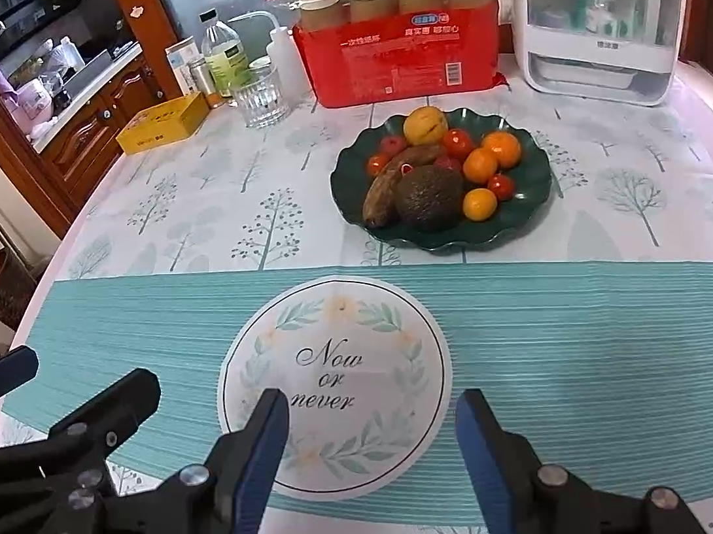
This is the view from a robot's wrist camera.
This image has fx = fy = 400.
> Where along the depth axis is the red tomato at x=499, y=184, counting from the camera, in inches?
15.3 inches
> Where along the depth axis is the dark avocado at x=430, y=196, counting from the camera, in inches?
14.0 inches
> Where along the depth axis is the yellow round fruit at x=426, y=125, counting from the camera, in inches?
17.1 inches
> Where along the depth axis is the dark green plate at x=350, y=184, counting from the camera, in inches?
17.3 inches
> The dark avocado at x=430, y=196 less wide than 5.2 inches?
yes
